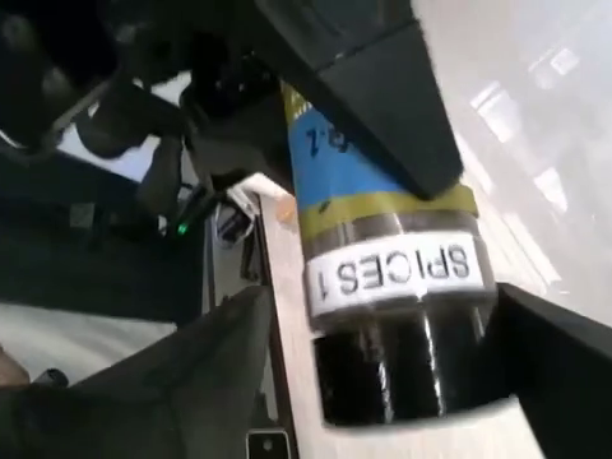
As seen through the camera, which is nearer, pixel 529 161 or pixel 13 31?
pixel 13 31

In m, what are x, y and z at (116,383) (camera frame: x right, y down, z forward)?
(-0.027, 0.022, 0.061)

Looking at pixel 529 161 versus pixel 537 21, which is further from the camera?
pixel 537 21

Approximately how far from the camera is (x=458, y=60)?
392 millimetres

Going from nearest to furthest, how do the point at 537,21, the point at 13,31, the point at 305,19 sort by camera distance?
1. the point at 305,19
2. the point at 13,31
3. the point at 537,21

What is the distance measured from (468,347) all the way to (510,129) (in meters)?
0.290

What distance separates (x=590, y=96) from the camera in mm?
275

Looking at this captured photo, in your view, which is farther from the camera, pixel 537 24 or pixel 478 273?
pixel 537 24

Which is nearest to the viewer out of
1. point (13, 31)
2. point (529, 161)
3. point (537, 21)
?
point (13, 31)

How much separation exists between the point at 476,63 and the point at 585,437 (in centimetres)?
37.8

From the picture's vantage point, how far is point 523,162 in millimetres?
301

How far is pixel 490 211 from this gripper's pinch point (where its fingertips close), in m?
0.240

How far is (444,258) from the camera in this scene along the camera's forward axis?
86 millimetres

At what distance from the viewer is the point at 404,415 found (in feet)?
0.270

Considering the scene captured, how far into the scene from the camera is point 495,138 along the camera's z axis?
32.8cm

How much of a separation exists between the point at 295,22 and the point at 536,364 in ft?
0.280

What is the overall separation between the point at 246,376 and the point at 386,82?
69 mm

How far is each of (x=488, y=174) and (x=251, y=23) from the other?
0.926ft

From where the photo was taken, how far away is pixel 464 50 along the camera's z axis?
391 mm

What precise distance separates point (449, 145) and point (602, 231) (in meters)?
0.219

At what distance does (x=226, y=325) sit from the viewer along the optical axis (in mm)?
82

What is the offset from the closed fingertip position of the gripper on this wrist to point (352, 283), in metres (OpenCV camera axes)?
(-0.010, -0.007, -0.018)

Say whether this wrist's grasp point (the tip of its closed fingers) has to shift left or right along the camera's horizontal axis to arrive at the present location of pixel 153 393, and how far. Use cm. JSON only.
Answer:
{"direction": "left", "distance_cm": 4.0}

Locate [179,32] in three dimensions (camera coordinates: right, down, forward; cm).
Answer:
(-3.9, -6.1, 13.2)

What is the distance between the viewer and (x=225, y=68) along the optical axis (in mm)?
142

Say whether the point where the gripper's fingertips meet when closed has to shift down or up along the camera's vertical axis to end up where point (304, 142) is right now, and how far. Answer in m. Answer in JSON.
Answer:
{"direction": "up", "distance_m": 0.041}

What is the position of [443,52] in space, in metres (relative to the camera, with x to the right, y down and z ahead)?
(0.141, -0.181, 0.414)
